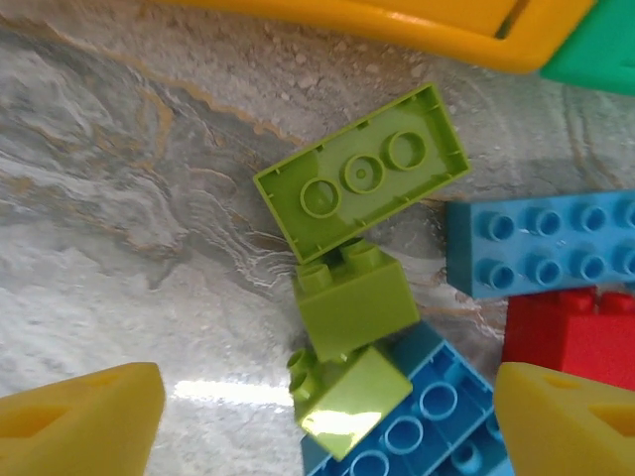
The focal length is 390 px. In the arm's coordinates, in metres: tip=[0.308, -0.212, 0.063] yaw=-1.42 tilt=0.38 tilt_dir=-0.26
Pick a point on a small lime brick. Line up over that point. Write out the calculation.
Small lime brick: at (349, 402)
Going straight down, the gripper lands at: (318, 356)
Gap right in the image ~ 0.009 m
Gap up in the image ~ -0.015 m
Image right, in the arm's axes = (cos(yaw), sin(yaw)) = (cos(-1.42), sin(-1.42)) = (0.150, -0.989)
Image up, in the arm's axes = (-sin(yaw), cos(yaw)) = (0.989, 0.150)
Move = gap right * image right + gap up * image up = 0.009 * (0.150, -0.989) + (-0.015) * (0.989, 0.150) = (-0.013, -0.011) m
Goal = tip + move = (0.308, -0.212) + (-0.013, -0.011) = (0.295, -0.223) m
Length of the move = sqrt((-0.013)**2 + (-0.011)**2) = 0.017 m
Lined up to begin with (within 0.02 m)? 0.017 < 0.02, so yes
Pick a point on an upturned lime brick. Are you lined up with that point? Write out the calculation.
Upturned lime brick: at (362, 174)
Going straight down, the gripper lands at: (318, 356)
Gap right in the image ~ 0.017 m
Gap up in the image ~ 0.052 m
Image right, in the arm's axes = (cos(yaw), sin(yaw)) = (cos(-1.42), sin(-1.42)) = (0.150, -0.989)
Image up, in the arm's axes = (-sin(yaw), cos(yaw)) = (0.989, 0.150)
Move = gap right * image right + gap up * image up = 0.017 * (0.150, -0.989) + 0.052 * (0.989, 0.150) = (0.054, -0.009) m
Goal = tip + move = (0.308, -0.212) + (0.054, -0.009) = (0.362, -0.221) m
Length of the move = sqrt(0.054**2 + (-0.009)**2) = 0.055 m
Lined up (within 0.02 m)? 0.055 >= 0.02, so no
